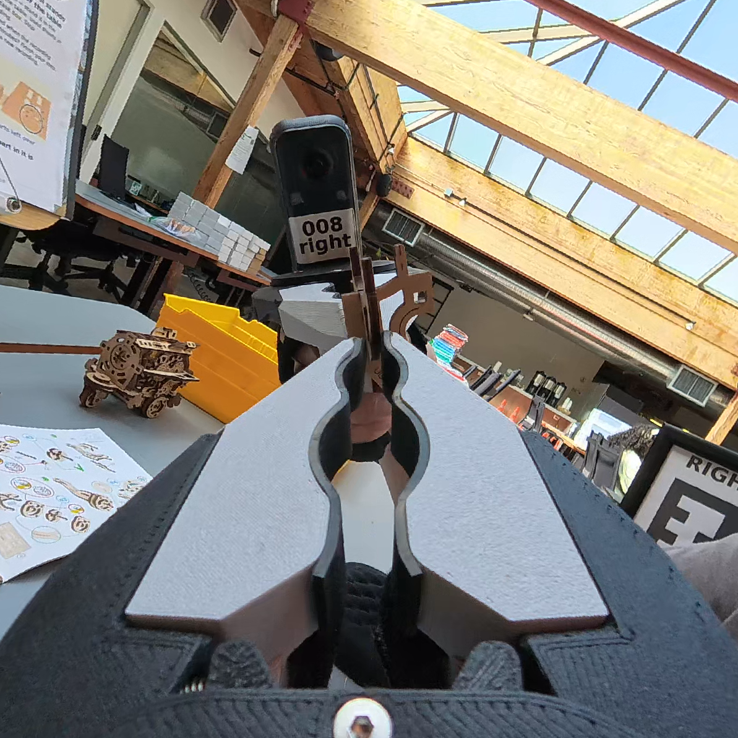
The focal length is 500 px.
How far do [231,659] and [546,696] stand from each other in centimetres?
3.6

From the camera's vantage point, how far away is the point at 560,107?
426.0 centimetres

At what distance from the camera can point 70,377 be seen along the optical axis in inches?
20.20

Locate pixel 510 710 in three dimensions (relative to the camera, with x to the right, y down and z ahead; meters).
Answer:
(0.015, 0.035, 0.050)

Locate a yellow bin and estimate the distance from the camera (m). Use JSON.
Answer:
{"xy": [221, 350], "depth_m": 0.604}

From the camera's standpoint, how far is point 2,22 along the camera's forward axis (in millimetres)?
403

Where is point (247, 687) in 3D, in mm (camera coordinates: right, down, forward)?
(-14, 36, 56)

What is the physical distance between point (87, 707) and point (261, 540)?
2.7 centimetres

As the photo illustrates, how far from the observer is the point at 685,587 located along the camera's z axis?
67 mm

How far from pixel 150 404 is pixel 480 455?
487mm

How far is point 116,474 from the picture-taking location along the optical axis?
15.53 inches

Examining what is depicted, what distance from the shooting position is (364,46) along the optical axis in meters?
4.53

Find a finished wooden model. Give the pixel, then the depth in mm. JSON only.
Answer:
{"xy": [140, 369], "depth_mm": 474}

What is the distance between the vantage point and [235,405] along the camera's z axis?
609 millimetres

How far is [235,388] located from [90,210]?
213.2 centimetres

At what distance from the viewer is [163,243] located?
2.85 metres
